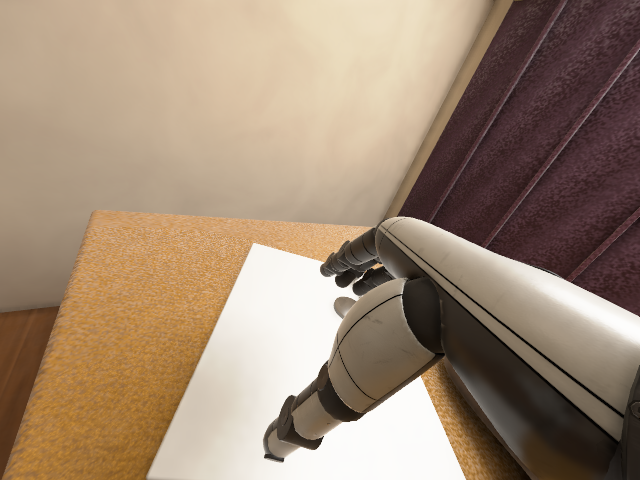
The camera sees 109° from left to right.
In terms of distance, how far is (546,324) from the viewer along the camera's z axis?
61mm

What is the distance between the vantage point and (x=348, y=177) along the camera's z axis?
4.843 ft

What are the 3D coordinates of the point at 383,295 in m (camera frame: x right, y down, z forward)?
(0.029, 0.025, 0.103)

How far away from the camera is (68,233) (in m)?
0.884

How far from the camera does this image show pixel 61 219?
85.1 cm

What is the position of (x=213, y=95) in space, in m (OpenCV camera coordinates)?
(-0.415, -0.563, 0.885)

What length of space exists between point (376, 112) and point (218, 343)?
1.412m

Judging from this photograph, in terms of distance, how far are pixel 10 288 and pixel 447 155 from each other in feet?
7.277

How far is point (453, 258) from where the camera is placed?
0.308 ft

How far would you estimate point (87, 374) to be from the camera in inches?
9.88

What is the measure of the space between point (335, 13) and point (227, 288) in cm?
118.2

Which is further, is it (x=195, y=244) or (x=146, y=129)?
(x=146, y=129)

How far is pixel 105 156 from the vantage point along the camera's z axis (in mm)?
819

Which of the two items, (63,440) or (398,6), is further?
(398,6)

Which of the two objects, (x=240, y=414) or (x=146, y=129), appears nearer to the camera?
(x=240, y=414)

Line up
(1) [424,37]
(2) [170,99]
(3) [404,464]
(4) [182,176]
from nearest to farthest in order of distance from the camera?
(3) [404,464] → (2) [170,99] → (4) [182,176] → (1) [424,37]

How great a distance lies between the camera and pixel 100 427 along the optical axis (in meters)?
0.220

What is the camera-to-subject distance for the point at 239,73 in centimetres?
89.0

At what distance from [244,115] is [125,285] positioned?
2.839 ft

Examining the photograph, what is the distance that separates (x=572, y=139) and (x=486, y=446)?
4.473 ft

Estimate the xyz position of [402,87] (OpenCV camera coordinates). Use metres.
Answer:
(0.478, -0.883, 1.316)

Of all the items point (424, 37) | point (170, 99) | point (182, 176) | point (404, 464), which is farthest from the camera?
point (424, 37)

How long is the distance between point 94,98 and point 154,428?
0.989m
